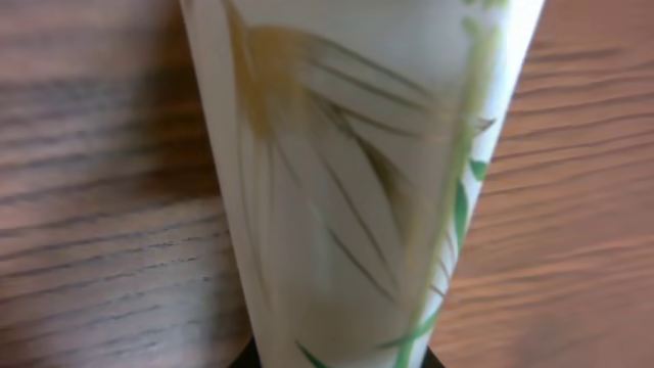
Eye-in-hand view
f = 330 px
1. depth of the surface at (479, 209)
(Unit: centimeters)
17.2 cm
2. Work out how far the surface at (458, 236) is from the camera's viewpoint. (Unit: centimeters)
17.1 cm
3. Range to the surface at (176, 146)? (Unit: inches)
4.5 in
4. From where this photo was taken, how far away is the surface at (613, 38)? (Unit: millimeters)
179 mm
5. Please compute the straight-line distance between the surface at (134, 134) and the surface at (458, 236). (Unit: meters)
0.151 m
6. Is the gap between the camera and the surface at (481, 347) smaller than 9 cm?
no
